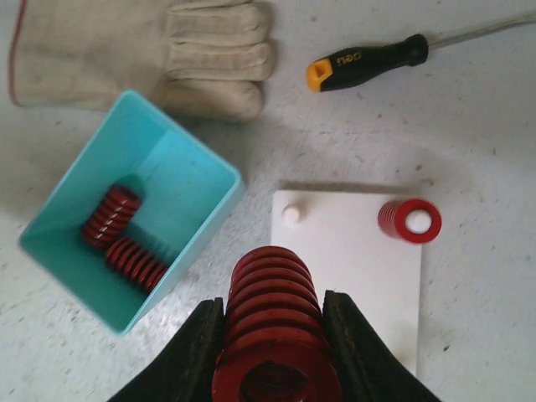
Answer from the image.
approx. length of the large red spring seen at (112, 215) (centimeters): 5.5
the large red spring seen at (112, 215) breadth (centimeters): 2.8
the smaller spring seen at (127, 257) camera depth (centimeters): 27.1
